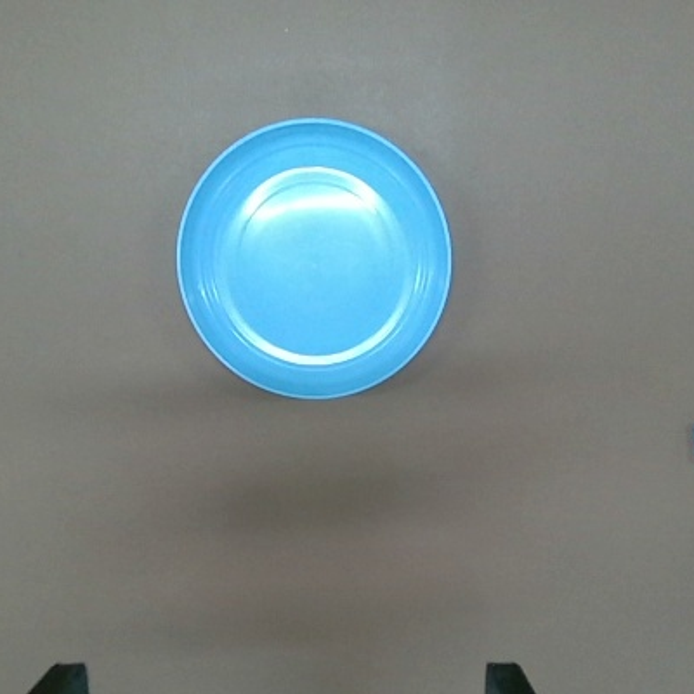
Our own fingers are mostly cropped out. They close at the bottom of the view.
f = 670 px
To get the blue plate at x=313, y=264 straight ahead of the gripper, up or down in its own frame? Up
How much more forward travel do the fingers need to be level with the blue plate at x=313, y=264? About 35.1 cm
